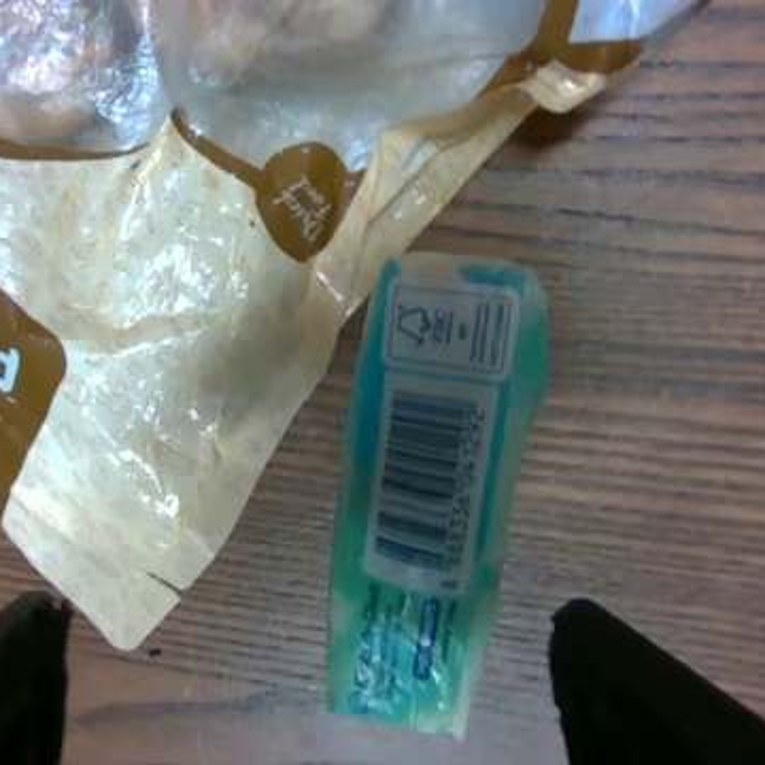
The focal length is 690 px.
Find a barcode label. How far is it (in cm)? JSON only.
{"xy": [434, 413], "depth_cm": 9.9}
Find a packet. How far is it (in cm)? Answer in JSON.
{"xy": [94, 290], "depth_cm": 12.9}
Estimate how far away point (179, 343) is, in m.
0.129
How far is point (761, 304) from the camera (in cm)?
13.7
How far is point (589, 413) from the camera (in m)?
0.146
